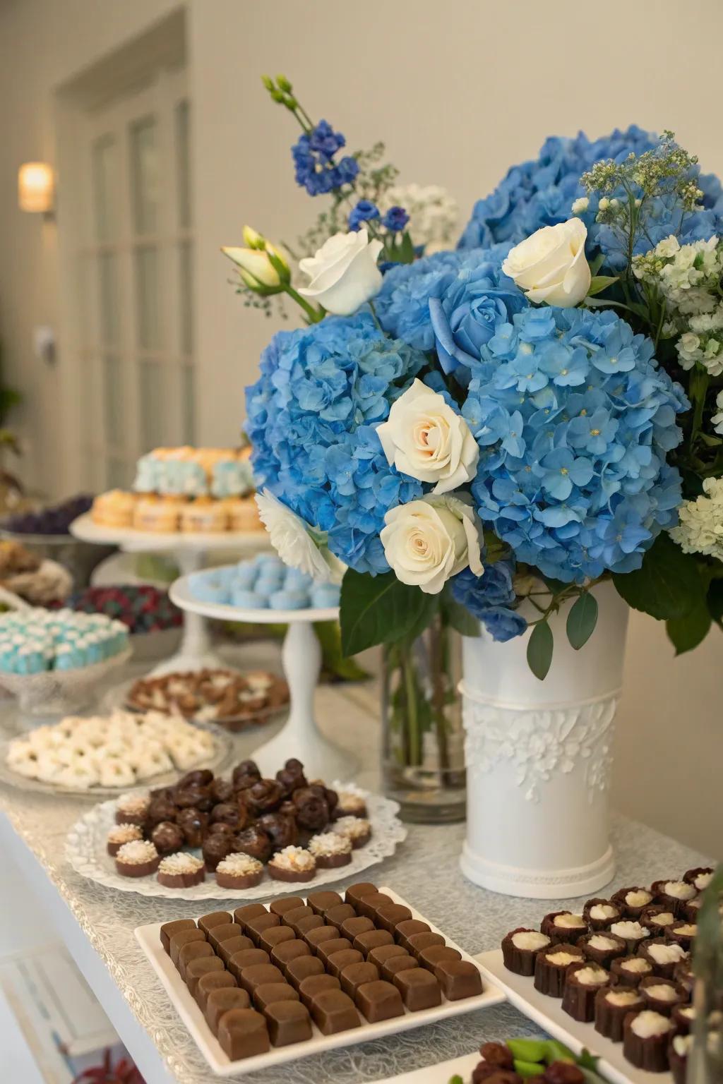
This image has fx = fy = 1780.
Can I get the width of the white ceramic vase at pixel (x=542, y=759)?
[A] 20 centimetres
[B] 12 centimetres
[C] 7 centimetres
[B] 12 centimetres
Can I get the width of the clear glass vase at pixel (x=423, y=725)?
[A] 12 centimetres
[B] 7 centimetres
[B] 7 centimetres
What length does the white ceramic vase at pixel (x=542, y=759) have?
[A] 24 centimetres
[B] 14 centimetres
[C] 8 centimetres
[D] 41 centimetres
[A] 24 centimetres
How much distance lies between the square white platter at pixel (x=317, y=1037) and the clear glass vase at pixel (x=423, y=725), point to point?
[A] 47 centimetres
[B] 30 centimetres
[A] 47 centimetres
